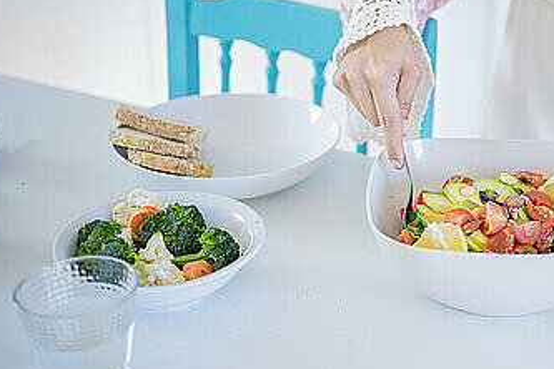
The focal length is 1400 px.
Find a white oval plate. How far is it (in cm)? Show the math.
Position in the image: (248, 143)
Edge pixels: (115, 153), (338, 135)
Apparent size = sqrt((338 - 115)^2 + (153 - 135)^2) = 224 px
Physical size ≈ 23.2 cm
Distance = focal length * physical size / apparent size = 1400 * 23.2 / 224 = 145.0 cm
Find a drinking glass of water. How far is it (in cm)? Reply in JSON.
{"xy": [80, 326], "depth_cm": 103.7}
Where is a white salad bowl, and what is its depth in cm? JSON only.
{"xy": [496, 271], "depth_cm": 110.1}
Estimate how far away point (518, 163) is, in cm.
130.6
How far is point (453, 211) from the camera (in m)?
1.178
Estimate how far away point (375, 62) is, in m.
1.248
